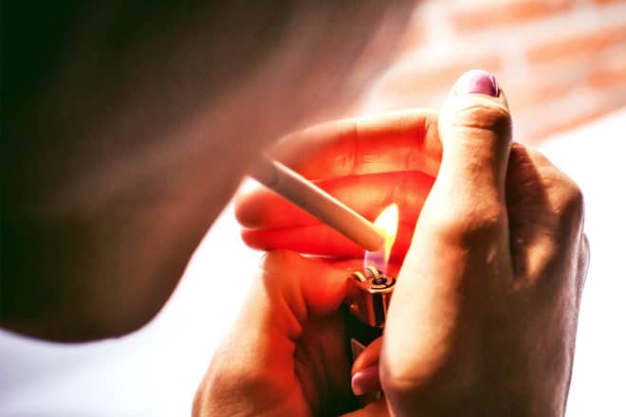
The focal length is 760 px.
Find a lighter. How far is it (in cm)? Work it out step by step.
Location: (372, 289)
Edges: (353, 359), (393, 204)
Apparent size = sqrt((393 - 353)^2 + (359 - 204)^2) = 160 px
Physical size: about 5.6 cm
Distance = focal length * physical size / apparent size = 760 * 5.6 / 160 = 26.6 cm
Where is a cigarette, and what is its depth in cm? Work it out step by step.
Location: (318, 203)
Edges: (255, 164), (382, 244)
Apparent size = sqrt((382 - 255)^2 + (244 - 164)^2) = 150 px
Physical size: about 4.6 cm
Distance = focal length * physical size / apparent size = 760 * 4.6 / 150 = 23.3 cm
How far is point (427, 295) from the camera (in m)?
0.225
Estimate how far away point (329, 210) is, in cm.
23.8
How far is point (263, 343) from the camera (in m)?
0.273
